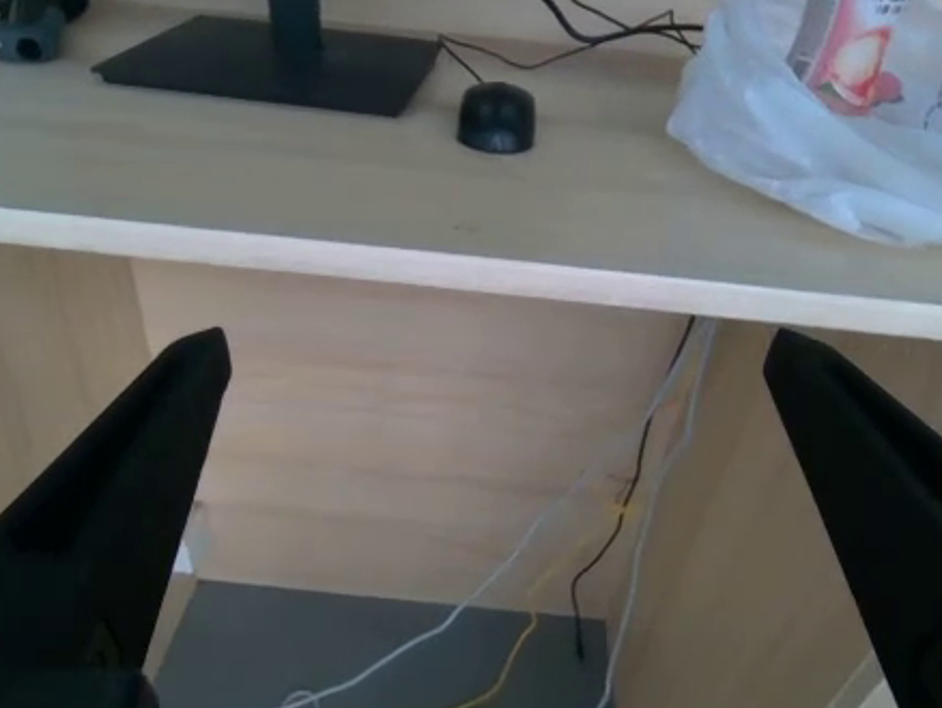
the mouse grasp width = 47 mm.
